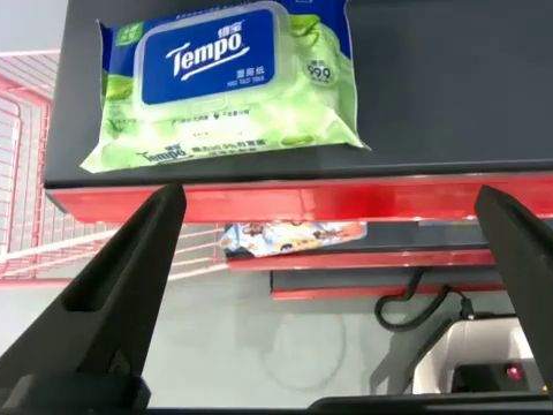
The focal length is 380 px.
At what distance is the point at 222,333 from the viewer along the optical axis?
3.907ft

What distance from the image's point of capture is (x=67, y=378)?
6.8cm

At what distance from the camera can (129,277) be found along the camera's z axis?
0.090 metres

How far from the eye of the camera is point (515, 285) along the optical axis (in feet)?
0.326

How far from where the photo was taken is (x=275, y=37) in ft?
0.791

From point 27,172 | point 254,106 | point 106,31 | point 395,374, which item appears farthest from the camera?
point 395,374

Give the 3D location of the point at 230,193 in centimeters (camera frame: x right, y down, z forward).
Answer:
(-3.4, -1.1, 29.1)

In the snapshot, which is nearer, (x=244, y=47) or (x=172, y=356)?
(x=244, y=47)

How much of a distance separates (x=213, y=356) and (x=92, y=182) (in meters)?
1.001

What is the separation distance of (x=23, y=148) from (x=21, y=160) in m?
0.029

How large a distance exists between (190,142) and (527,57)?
24.5 cm

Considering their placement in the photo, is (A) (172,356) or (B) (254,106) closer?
(B) (254,106)

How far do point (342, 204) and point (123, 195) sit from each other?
0.172m

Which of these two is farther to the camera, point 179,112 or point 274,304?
point 274,304

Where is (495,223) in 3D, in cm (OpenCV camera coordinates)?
(6.6, 0.5, 10.9)

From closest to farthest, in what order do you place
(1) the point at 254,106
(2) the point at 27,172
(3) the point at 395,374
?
(1) the point at 254,106
(2) the point at 27,172
(3) the point at 395,374

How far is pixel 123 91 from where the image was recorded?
27.4cm

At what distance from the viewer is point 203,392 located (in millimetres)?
1165

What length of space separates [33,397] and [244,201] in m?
0.233

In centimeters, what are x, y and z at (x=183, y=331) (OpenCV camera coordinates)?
(-29.2, 39.2, 121.5)

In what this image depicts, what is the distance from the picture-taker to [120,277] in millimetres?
89

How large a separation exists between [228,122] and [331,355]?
1.019 meters

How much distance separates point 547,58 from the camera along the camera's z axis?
25.4 cm
